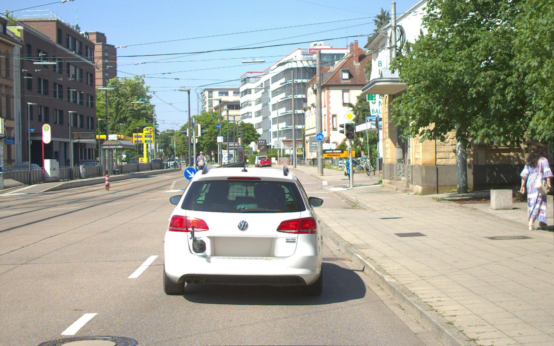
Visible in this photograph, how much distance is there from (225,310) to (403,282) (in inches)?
97.7

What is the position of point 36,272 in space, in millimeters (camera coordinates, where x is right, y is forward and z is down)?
(-3372, 13972, 1448)

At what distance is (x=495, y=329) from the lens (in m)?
8.36

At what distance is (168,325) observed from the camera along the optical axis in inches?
361

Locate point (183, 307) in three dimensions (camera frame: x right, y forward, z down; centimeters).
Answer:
(-95, 1023, 142)

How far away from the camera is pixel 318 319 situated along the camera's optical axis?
31.1 ft

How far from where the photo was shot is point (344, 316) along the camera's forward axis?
9.80 m

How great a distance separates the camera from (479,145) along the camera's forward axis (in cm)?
3009

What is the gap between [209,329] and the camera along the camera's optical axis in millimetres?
8994

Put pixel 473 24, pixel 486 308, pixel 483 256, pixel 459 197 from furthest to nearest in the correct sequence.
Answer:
1. pixel 459 197
2. pixel 473 24
3. pixel 483 256
4. pixel 486 308

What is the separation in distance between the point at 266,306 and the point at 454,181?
25762mm

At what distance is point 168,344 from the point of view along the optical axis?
829 cm

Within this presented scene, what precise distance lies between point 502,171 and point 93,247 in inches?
854

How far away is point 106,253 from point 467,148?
20.4 m

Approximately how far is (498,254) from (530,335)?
6640mm

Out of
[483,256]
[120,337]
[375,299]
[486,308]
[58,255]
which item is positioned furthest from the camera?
[58,255]

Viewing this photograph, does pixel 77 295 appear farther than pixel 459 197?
No

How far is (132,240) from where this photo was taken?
1888 cm

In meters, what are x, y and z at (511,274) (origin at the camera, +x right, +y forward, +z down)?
(2.86, 11.97, 1.26)

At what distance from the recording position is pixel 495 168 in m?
35.9

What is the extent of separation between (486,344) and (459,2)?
2203 centimetres

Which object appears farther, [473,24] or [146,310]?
[473,24]
